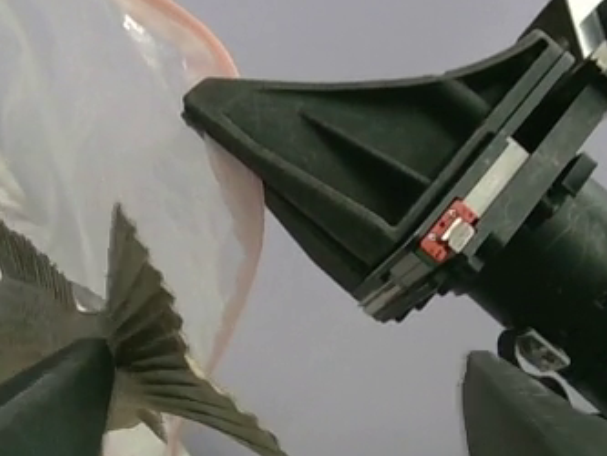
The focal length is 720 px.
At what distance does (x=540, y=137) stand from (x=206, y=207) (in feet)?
0.362

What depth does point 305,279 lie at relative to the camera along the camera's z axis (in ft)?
2.417

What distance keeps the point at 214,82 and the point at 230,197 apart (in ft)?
0.118

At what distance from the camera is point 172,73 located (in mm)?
235

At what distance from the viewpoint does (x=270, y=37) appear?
2.413 feet

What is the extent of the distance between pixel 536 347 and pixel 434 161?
68 millimetres

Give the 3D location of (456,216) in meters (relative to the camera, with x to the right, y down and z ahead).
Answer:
(0.043, -0.003, 0.200)

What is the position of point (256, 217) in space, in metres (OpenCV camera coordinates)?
(-0.015, -0.003, 0.225)

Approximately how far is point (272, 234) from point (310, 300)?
79 millimetres

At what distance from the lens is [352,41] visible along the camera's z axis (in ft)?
2.327

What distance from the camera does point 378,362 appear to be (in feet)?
2.363

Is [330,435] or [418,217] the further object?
[330,435]

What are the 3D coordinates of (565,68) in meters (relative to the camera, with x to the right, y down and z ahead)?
(0.084, -0.051, 0.231)

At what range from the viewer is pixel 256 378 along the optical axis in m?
0.757

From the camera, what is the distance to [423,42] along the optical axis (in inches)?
27.03

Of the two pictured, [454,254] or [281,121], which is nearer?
[454,254]

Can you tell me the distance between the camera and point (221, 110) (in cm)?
22.2

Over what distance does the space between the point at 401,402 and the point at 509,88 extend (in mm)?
527

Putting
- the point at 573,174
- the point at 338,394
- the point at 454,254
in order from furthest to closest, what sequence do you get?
1. the point at 338,394
2. the point at 573,174
3. the point at 454,254

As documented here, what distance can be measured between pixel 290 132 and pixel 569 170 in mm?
87

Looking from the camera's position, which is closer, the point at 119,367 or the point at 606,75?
the point at 119,367

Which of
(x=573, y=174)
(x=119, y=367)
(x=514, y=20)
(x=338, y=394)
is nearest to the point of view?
(x=119, y=367)

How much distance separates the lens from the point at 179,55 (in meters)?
0.234
